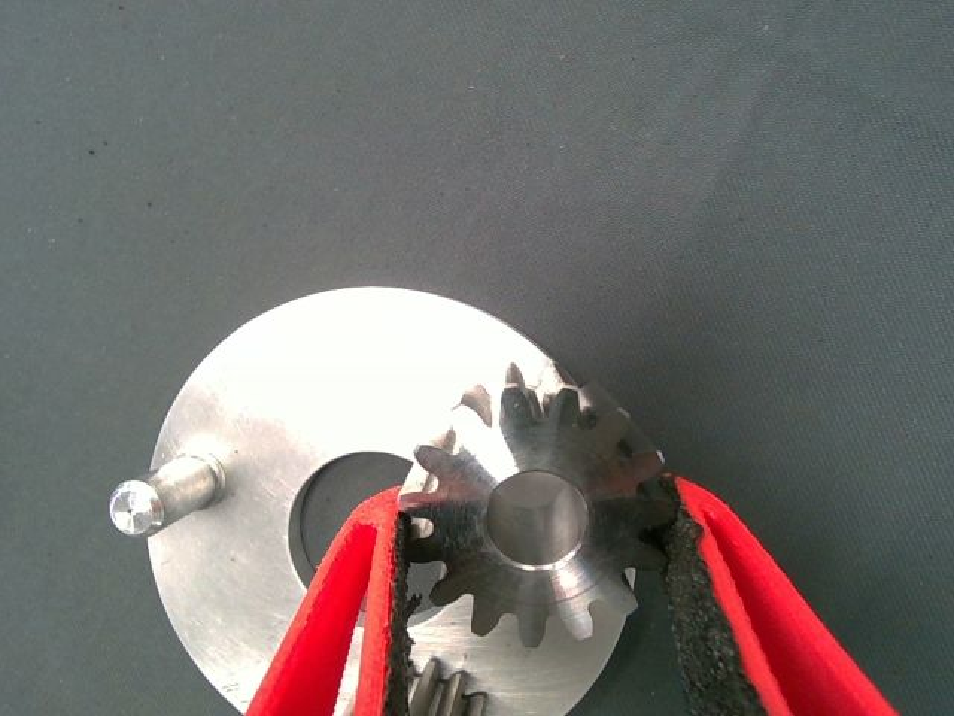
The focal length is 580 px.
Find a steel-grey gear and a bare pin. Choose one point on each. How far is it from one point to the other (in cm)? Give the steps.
Steel-grey gear: at (516, 431), depth ≈ 8.5 cm
Bare pin: at (155, 495), depth ≈ 13.6 cm
Offset in the image plane ≈ 8.6 cm
Depth offset = 13.6 − 8.5 = 5.1 cm
Distance = √(offset in the image plane² + depth offset²) = √(8.6² + 5.1²) = 10.0 cm
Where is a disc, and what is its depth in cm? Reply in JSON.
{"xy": [267, 431], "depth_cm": 15.5}
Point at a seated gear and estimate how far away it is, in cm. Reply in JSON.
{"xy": [440, 689], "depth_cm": 15.1}
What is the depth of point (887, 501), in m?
0.142
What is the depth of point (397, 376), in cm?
15.0
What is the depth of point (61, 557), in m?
0.172
